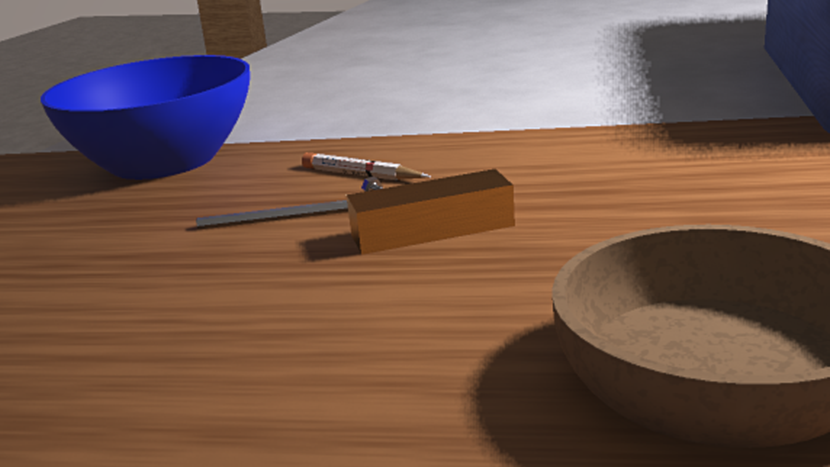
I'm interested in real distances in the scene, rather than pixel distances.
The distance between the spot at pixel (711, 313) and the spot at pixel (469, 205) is 13cm.
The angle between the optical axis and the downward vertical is 66 deg.
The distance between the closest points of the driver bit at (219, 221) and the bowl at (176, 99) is 7cm.
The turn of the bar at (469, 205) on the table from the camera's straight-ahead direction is 77 deg.
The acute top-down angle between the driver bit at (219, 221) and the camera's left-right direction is 6 deg.
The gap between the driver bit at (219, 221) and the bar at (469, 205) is 3cm.
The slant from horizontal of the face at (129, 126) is 72 deg.
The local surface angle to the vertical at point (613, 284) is 18 deg.
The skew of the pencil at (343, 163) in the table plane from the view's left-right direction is 32 deg.
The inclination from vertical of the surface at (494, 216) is 0 deg.
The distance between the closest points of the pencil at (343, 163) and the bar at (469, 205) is 5cm.
